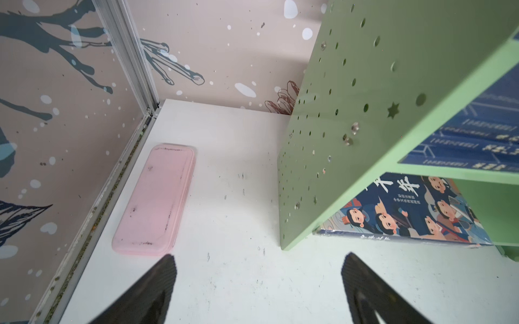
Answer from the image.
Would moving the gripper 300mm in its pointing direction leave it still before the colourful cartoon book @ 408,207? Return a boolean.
false
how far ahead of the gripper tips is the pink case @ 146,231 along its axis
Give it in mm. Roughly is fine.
about 159mm
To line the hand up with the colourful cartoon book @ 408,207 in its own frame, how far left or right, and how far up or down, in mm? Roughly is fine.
207mm right, 80mm down
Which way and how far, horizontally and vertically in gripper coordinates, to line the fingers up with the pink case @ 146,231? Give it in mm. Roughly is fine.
180mm left, 147mm down
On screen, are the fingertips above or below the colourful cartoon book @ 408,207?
below
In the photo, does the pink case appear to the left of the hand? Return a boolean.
true
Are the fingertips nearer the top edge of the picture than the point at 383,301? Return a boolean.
true
